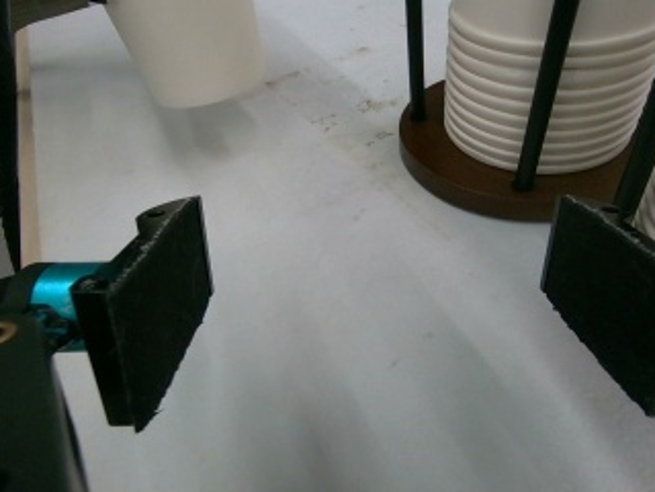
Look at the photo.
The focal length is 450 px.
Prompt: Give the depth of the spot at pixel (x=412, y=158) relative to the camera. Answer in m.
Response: 0.186 m

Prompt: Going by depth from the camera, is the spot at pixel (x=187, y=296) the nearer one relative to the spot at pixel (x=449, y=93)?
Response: yes

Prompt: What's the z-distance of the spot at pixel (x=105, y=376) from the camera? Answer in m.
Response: 0.072 m

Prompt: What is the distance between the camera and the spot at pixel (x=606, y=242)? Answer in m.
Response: 0.083 m

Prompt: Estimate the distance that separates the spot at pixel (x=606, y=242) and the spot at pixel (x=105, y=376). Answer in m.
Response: 0.092 m

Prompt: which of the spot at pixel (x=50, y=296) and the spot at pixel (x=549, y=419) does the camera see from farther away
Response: the spot at pixel (x=549, y=419)

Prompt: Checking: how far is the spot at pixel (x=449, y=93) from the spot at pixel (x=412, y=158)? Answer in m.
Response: 0.030 m

